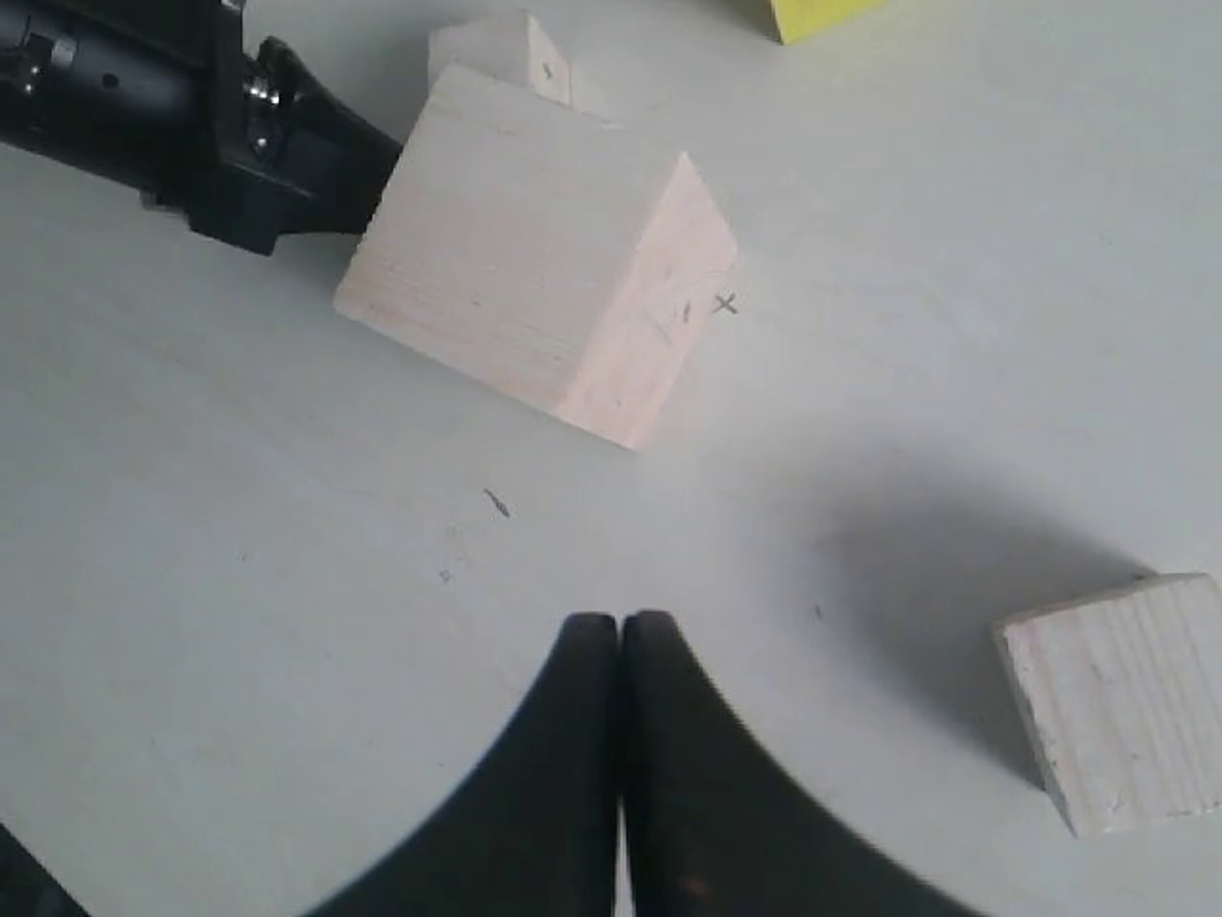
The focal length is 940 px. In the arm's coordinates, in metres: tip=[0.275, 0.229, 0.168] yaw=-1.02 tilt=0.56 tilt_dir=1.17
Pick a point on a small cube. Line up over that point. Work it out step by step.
Small cube: at (1114, 673)
Where the gripper would land: (805, 586)
Error right in the picture ≈ 0.077 m
Error up in the picture ≈ -0.013 m
Picture right, in the arm's axes = (cos(yaw), sin(yaw)) = (cos(-1.02), sin(-1.02)) = (0.523, -0.852)
Picture up, in the arm's axes = (-sin(yaw), cos(yaw)) = (0.852, 0.523)
Move = error right * picture right + error up * picture up = 0.077 * (0.523, -0.852) + (-0.013) * (0.852, 0.523) = (0.029, -0.072) m
New position = tip + move = (0.275, 0.229) + (0.029, -0.072) = (0.304, 0.157) m
Length of the move = sqrt(0.029^2 + (-0.072)^2) = 0.078 m
Lined up to begin with (within 0.02 m)? 0.078 >= 0.02, so no
